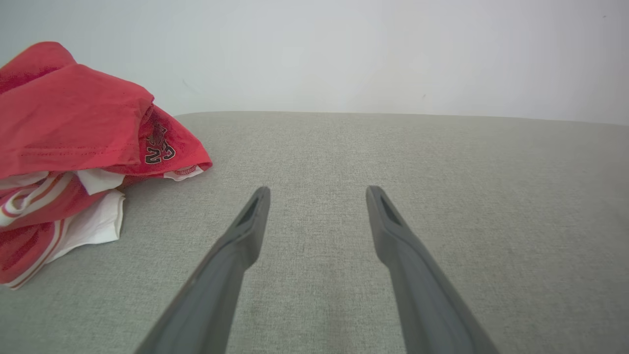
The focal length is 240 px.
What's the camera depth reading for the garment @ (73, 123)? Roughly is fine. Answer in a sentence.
I'd say 18 centimetres.
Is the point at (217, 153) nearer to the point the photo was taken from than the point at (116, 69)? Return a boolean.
True
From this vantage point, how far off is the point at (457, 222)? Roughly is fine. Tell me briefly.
Approximately 22 centimetres.
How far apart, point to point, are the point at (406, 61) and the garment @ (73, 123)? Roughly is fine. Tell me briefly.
About 61 centimetres apart.
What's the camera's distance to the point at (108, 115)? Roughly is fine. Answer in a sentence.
It's roughly 20 centimetres from the lens.
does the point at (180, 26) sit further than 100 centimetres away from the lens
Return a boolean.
False
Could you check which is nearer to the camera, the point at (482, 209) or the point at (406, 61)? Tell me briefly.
The point at (482, 209), by the look of it.
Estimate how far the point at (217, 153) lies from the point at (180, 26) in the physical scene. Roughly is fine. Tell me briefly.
41 centimetres
